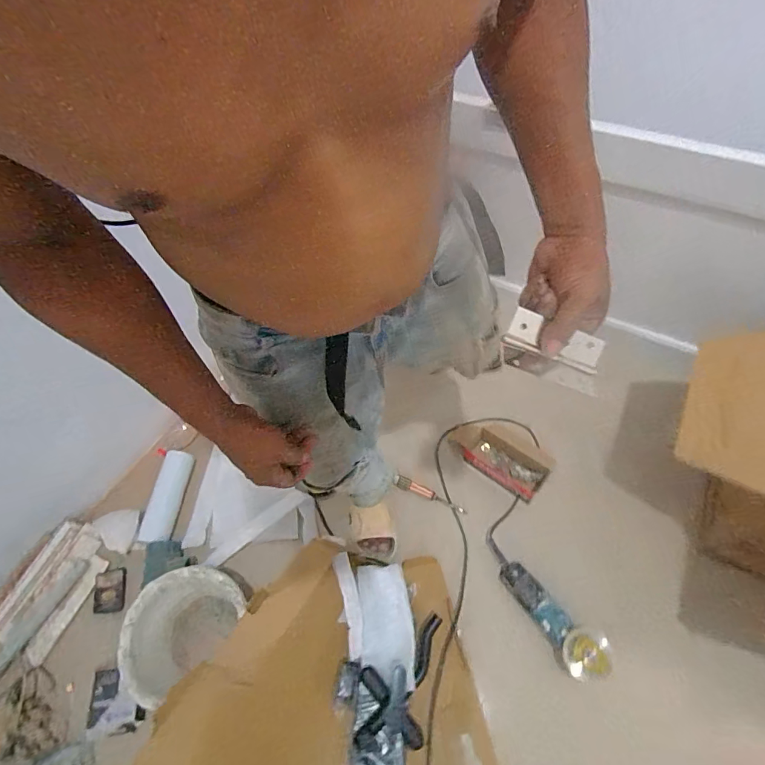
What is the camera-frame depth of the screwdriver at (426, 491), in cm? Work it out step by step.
Edges: (394, 482), (466, 512)
Physical size across the line of sight: about 20.0 cm
Size in pixels = sqrt((466 - 394)^2 + (512 - 482)^2) = 78 px
Focal length: about 440 px
Depth = focal length * physical size / size in pixels = 440 * 20.0 / 78 = 112.8 cm
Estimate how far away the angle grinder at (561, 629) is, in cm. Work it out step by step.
Edges: (515, 561), (598, 678)
Physical size across the line of sight: about 31.1 cm
Size in pixels = sqrt((598 - 515)^2 + (678 - 561)^2) = 143 px
Depth = focal length * physical size / size in pixels = 440 * 31.1 / 143 = 95.7 cm
